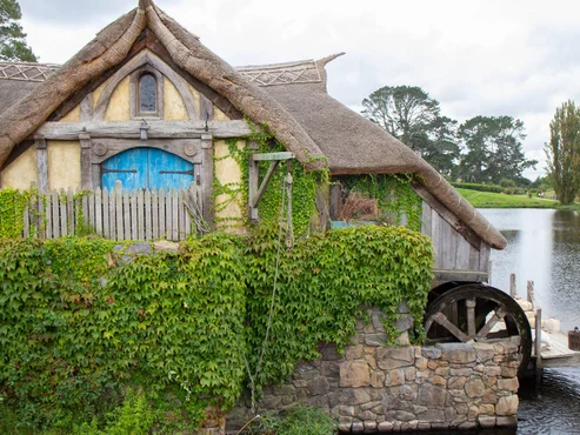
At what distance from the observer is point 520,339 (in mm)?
11085

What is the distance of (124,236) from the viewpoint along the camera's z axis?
26.2ft

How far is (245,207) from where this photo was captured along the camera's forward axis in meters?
8.80

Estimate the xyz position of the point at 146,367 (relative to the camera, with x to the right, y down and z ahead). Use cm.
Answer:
(-191, 200, 728)

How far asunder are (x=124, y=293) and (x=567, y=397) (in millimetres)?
9614

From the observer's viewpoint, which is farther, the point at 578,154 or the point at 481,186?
the point at 481,186

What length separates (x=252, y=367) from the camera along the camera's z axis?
8.60 metres

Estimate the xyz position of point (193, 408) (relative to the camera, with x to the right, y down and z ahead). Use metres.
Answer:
(-1.30, 2.57, 7.31)

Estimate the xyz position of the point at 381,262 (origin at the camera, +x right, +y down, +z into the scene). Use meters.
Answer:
(1.47, 0.72, 8.51)

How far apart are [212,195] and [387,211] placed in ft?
11.8

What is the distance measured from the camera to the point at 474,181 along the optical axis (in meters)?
69.7

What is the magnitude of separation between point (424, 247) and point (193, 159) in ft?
13.2

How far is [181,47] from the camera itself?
8.41 meters

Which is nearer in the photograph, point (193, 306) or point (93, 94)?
point (193, 306)

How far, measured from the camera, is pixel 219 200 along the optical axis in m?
8.89

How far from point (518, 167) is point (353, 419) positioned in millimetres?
69829

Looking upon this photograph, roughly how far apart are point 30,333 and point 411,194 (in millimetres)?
6963

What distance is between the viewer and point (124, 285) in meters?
7.32

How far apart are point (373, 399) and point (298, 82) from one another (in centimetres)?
752

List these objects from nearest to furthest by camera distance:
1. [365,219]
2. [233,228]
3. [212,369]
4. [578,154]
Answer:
[212,369] → [233,228] → [365,219] → [578,154]

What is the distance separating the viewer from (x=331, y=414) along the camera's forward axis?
29.5ft

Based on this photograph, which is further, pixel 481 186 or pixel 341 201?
pixel 481 186

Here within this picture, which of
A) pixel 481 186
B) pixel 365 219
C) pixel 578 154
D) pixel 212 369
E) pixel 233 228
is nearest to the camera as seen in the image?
pixel 212 369
